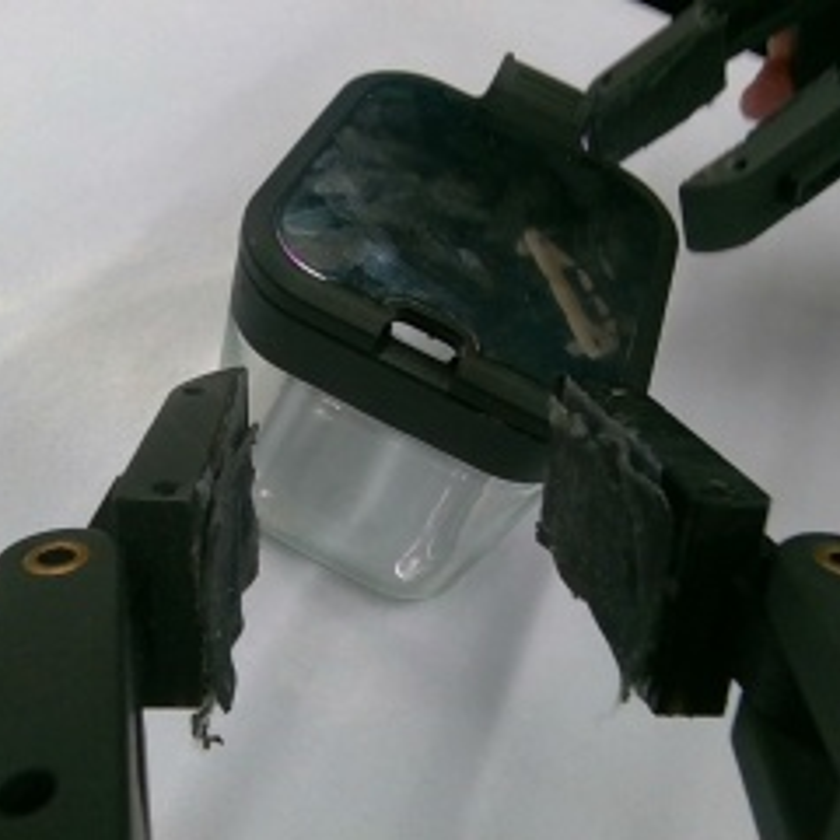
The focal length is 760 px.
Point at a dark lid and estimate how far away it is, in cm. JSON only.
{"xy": [456, 257], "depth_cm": 13.7}
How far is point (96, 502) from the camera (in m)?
0.18
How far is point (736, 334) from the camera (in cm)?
27.4
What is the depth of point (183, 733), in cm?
16.0
